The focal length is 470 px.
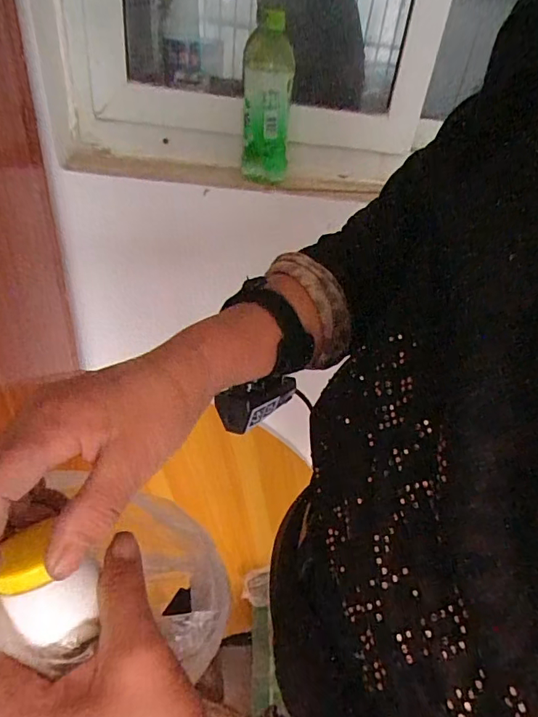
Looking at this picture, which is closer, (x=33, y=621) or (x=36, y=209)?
(x=33, y=621)

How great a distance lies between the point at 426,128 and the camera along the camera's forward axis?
0.831 meters

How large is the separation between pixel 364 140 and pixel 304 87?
12.9cm

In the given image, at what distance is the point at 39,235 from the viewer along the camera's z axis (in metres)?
0.733

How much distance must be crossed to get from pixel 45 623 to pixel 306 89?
0.798 metres

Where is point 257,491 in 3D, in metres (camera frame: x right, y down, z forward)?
(-0.030, 0.365, 1.297)

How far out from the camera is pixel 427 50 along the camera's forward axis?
75.1 cm

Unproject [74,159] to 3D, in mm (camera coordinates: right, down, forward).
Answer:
(-292, -299, 728)

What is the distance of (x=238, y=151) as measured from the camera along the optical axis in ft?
2.597

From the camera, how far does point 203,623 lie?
238 millimetres

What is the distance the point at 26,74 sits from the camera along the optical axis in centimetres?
55.2

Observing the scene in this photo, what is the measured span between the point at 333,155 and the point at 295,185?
0.087 metres

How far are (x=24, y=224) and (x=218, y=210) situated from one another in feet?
0.938

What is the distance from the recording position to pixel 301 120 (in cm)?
75.0

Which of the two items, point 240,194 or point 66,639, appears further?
point 240,194

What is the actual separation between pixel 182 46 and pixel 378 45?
12.84 inches

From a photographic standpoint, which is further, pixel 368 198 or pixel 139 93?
pixel 368 198

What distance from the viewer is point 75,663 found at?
0.211m

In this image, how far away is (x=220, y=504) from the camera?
1.256 m

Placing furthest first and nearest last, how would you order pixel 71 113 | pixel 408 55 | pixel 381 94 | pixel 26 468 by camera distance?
pixel 381 94
pixel 408 55
pixel 71 113
pixel 26 468

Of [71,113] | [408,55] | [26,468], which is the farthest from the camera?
[408,55]

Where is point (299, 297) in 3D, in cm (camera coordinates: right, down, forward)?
(2.2, -4.4, 34.5)

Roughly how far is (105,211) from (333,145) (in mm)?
381
